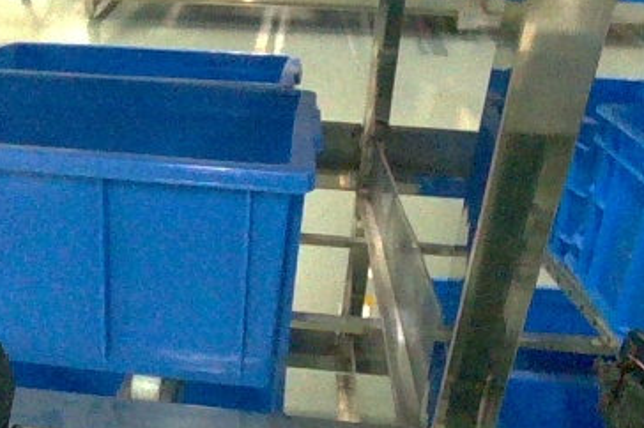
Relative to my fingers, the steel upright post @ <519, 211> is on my right.
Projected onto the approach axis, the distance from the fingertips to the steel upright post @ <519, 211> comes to 9.1 inches.
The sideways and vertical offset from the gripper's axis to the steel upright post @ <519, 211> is 5.0 inches to the right and 4.5 inches down.
